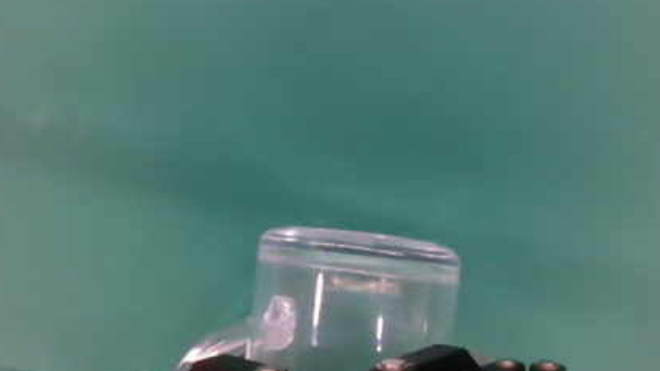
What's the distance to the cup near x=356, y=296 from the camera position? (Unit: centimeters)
27.2 cm

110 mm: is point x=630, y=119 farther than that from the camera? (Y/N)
Y

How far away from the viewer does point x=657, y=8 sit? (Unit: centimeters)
27.2 cm

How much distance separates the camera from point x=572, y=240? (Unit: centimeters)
28.3 cm

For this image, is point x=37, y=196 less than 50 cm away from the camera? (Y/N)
Y

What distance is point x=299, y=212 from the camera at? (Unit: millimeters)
295 mm

